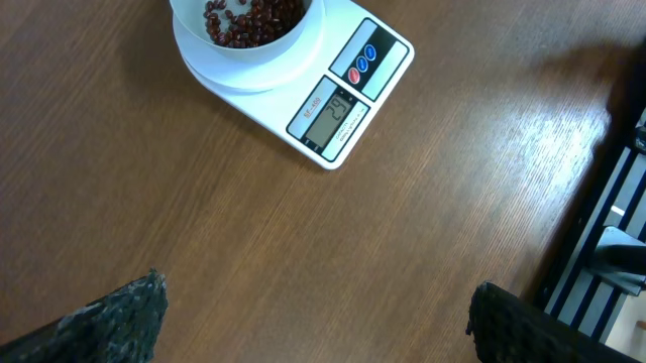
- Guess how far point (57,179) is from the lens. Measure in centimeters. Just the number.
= 32.6
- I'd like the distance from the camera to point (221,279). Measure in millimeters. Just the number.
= 315
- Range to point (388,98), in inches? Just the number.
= 13.3
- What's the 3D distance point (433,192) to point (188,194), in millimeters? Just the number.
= 243
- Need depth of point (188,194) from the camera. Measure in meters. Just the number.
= 0.324
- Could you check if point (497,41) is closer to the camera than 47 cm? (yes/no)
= yes
